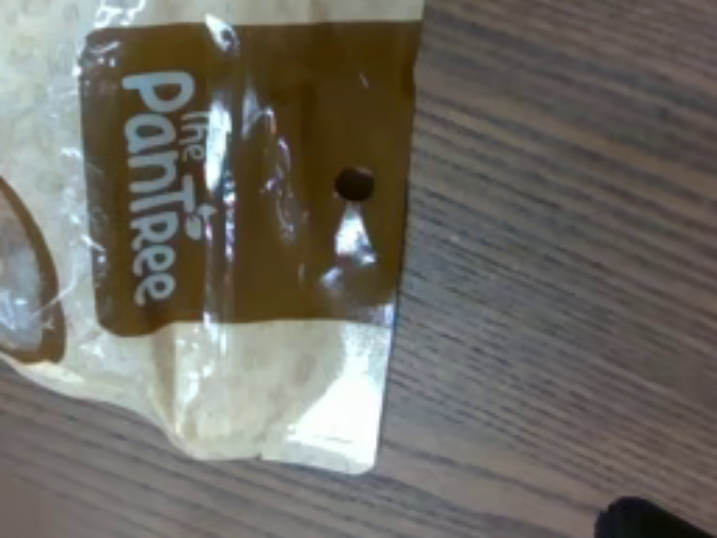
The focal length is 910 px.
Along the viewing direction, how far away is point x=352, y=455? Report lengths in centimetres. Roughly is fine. 23 cm
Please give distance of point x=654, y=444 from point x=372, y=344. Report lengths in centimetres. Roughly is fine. 6 cm
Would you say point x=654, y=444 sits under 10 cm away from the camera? No
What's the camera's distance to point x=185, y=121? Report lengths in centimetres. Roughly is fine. 17 cm
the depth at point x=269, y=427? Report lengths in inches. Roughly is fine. 9 in
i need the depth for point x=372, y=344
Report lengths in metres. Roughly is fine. 0.21 m
